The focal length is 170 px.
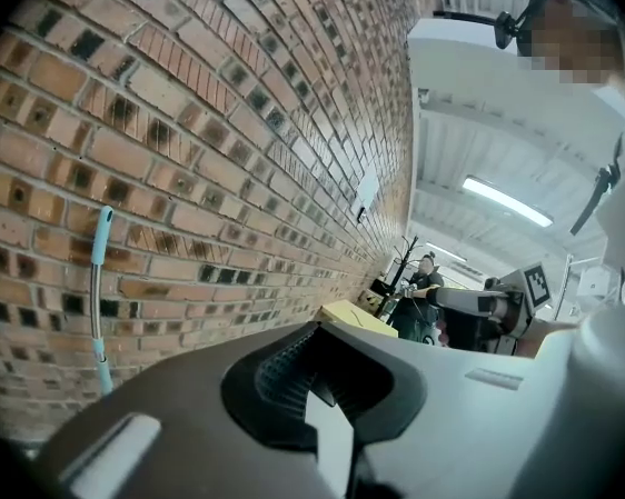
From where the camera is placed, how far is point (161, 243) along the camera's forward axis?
0.277 metres

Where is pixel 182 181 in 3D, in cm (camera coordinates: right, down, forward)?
(-24.9, -12.8, 26.3)

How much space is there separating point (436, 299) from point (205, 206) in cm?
44.5

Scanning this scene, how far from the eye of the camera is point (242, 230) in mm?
426

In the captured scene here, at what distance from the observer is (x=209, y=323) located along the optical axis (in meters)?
0.461

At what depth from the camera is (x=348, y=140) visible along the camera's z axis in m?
0.592

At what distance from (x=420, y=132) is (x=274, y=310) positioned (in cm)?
241.7

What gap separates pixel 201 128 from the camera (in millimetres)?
239

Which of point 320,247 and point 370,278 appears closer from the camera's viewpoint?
point 320,247

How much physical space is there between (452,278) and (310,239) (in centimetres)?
565.1

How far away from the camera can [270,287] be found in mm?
633

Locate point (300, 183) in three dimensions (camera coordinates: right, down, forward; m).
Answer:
(-0.038, -0.209, 0.511)

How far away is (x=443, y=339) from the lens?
0.199 meters

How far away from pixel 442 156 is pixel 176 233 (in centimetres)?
272.2

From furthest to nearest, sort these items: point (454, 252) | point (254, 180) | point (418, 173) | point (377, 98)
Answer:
point (454, 252) → point (418, 173) → point (377, 98) → point (254, 180)

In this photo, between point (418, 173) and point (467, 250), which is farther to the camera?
point (467, 250)

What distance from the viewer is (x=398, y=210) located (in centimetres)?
201.8
